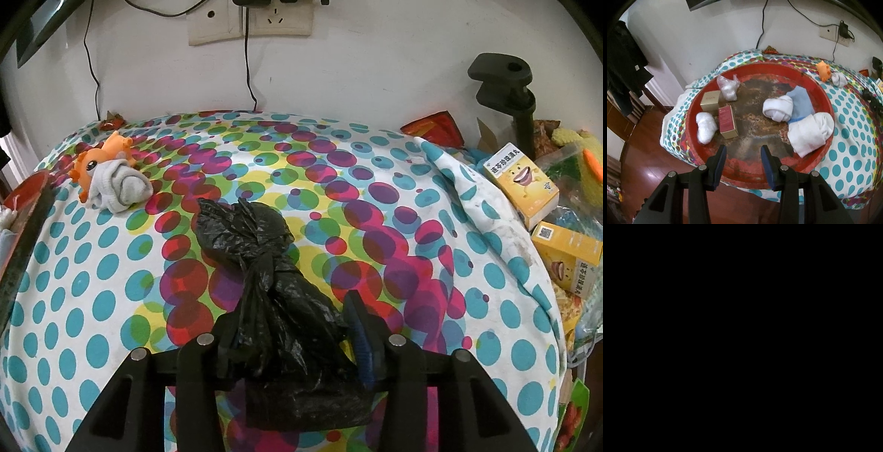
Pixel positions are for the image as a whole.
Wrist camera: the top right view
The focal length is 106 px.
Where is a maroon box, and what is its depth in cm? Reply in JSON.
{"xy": [727, 120], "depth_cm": 20.4}
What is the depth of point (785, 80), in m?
0.284
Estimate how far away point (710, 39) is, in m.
0.417
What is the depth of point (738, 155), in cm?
18.9
